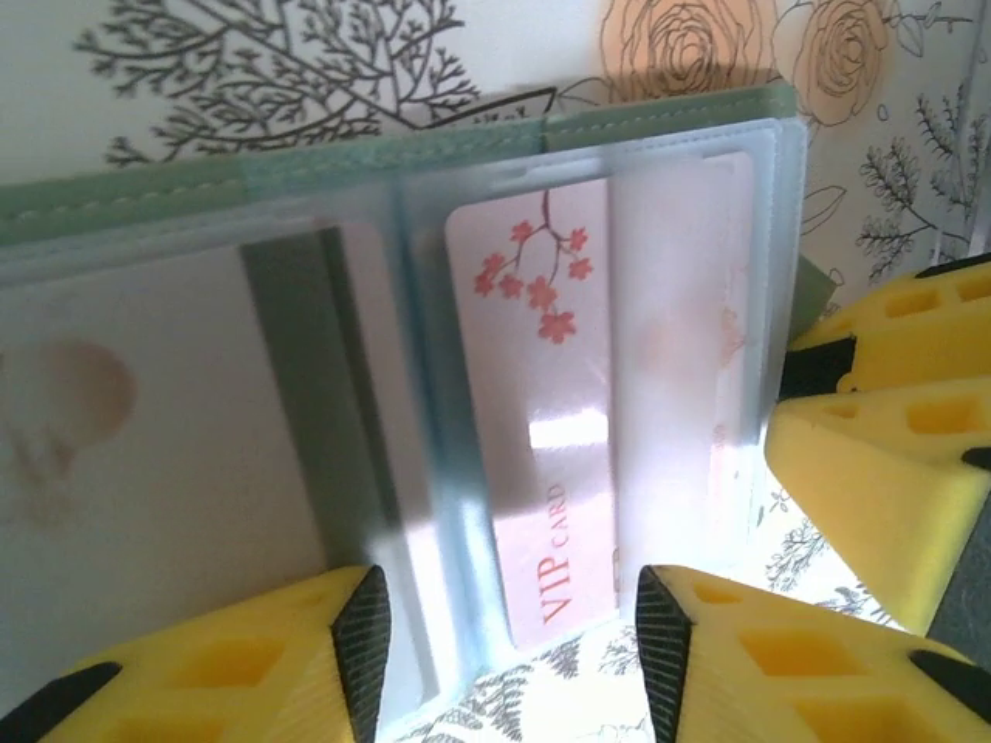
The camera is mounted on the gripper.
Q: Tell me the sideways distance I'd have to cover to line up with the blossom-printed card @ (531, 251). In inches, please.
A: 0.1in right
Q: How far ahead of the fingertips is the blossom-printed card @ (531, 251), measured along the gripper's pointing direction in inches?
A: 0.7in
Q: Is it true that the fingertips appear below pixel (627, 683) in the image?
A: no
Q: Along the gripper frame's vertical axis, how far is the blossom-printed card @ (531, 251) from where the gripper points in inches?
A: 1.9in up
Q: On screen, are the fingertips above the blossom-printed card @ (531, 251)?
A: no
